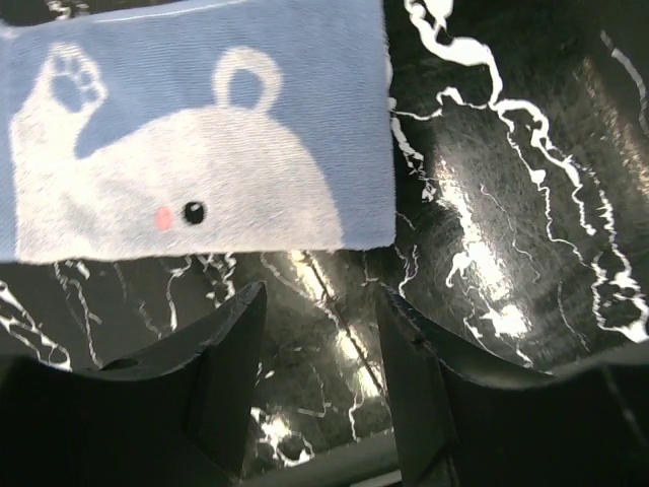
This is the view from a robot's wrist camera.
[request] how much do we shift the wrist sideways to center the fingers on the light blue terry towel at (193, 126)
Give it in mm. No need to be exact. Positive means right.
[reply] -68
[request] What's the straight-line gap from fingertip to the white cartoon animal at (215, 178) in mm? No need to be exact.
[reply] 98
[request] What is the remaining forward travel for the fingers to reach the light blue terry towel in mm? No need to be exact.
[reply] 99
